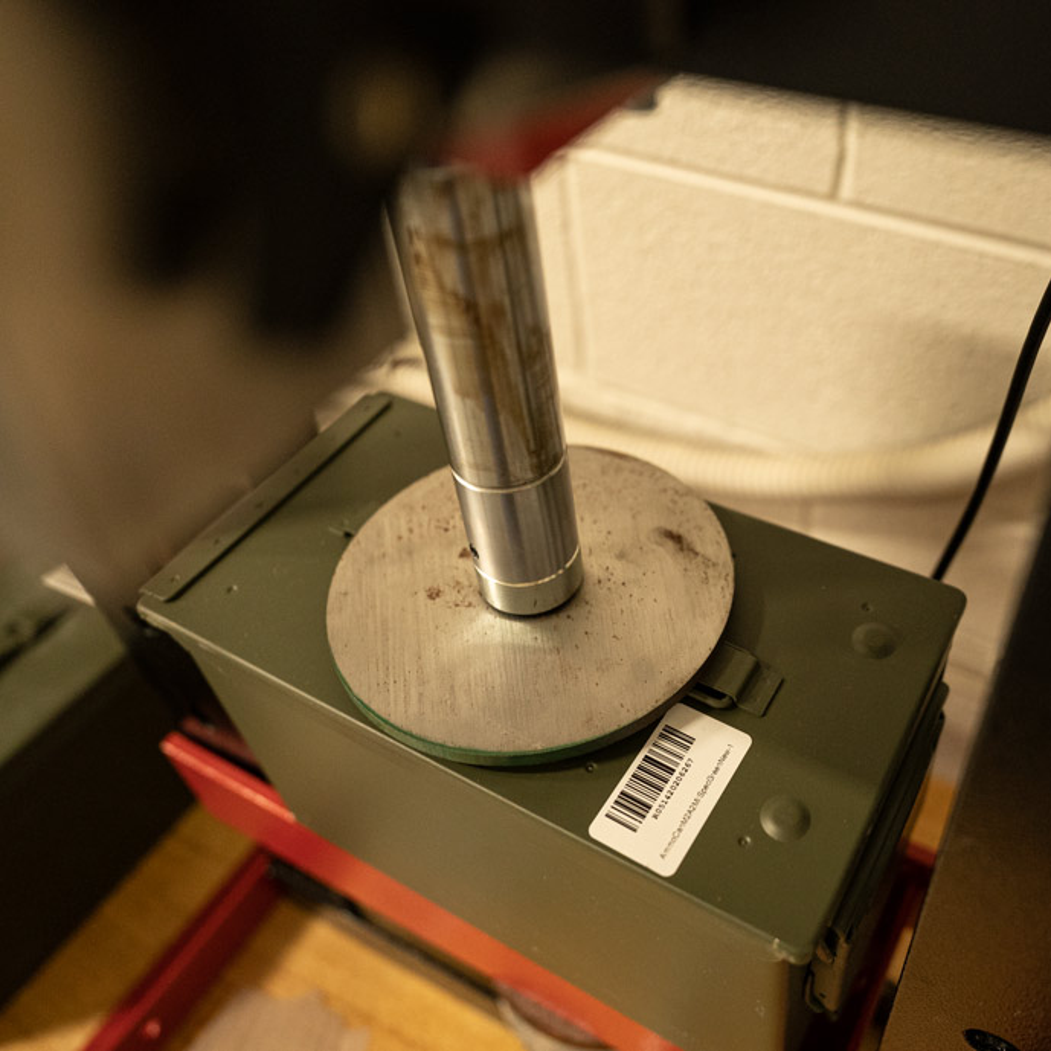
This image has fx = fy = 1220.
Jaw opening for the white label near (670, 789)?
3.3 cm
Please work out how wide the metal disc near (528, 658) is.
16.0 cm
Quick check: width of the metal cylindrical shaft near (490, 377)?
3.7 cm
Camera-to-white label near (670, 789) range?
43.8 cm
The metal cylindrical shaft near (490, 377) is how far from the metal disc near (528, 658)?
13.0 cm
